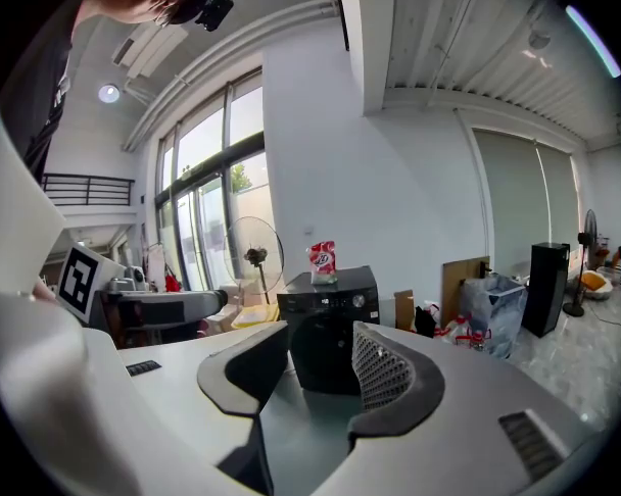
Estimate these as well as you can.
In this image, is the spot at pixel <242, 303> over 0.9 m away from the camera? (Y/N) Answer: Y
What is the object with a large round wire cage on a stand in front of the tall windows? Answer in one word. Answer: Fan
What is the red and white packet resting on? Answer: The black front-loading machine
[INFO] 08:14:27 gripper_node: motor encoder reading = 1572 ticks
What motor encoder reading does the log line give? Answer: The log line gives a motor encoder reading of 1572 ticks.
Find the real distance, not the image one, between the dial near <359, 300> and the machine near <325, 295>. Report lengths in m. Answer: 0.18
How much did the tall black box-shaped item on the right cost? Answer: Can't tell from the photo
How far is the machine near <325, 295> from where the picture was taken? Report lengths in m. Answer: 0.82
